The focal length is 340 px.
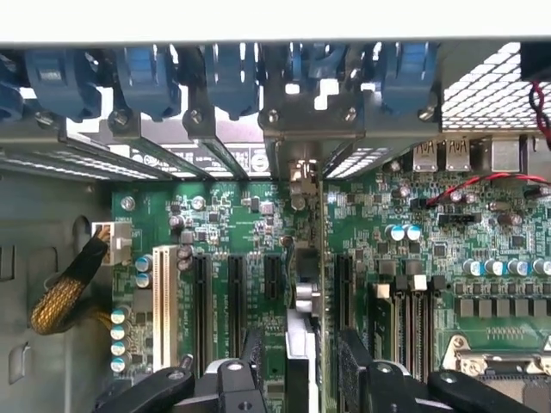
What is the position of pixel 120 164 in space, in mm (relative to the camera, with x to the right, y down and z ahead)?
(-63, -19, 139)

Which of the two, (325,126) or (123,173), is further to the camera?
(123,173)

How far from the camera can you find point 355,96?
0.291 ft

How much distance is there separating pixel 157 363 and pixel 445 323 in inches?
6.60

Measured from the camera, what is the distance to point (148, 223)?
0.660 ft

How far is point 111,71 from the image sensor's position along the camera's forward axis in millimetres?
87

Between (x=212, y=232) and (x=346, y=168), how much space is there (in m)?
0.093

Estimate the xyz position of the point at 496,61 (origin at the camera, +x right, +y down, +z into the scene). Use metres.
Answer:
(0.061, -0.041, 0.092)

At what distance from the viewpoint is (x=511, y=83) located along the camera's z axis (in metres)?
0.109

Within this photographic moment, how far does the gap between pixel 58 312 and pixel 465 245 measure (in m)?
0.210

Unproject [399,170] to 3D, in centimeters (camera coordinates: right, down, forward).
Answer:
(7.1, -2.3, 19.2)

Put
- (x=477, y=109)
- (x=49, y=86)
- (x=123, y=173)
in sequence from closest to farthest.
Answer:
(x=49, y=86), (x=477, y=109), (x=123, y=173)

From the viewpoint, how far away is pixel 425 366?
0.195m

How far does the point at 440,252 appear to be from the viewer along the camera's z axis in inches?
7.80

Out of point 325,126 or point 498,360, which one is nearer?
point 325,126

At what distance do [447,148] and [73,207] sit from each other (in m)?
0.203

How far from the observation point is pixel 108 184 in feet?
0.656

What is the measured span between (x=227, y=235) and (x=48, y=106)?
12.9cm

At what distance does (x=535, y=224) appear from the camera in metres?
0.199

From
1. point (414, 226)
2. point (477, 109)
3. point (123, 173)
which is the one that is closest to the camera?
point (477, 109)

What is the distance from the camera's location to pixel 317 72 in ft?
0.271

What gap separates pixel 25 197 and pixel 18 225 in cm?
1.2

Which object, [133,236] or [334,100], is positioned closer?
[334,100]
